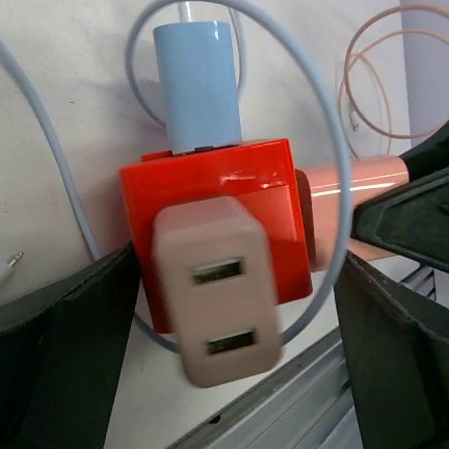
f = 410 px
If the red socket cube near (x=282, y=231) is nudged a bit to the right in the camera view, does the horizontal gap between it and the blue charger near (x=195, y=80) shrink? no
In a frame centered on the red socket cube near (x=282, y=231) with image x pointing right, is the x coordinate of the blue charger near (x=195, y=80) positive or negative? negative
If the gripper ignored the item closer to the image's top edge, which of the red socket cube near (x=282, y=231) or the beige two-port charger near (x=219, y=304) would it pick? the beige two-port charger
